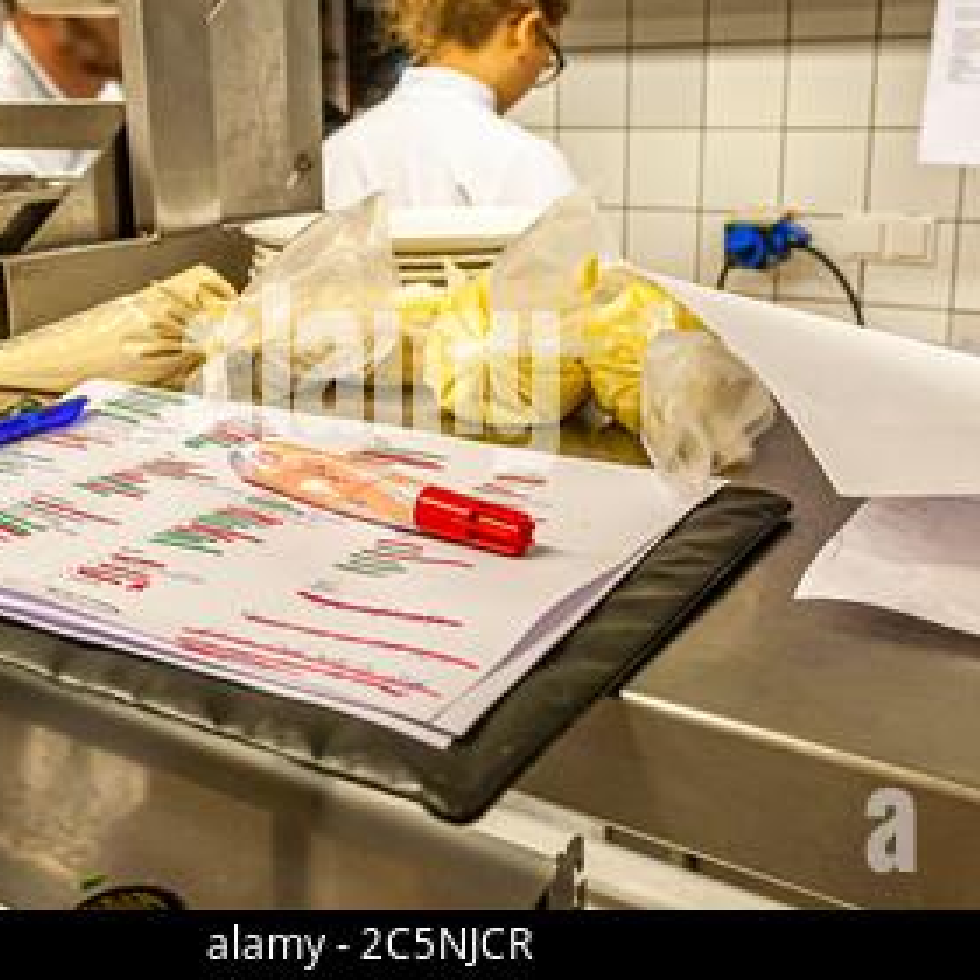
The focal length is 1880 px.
Going straight from the red marker cap seen at (474,523) to point (421,764) covers 16 centimetres.
The distance from the camera to the red marker cap comes out to 77 centimetres.
The real-world distance between point (351,488) and point (813,750) is approximately 25 centimetres.
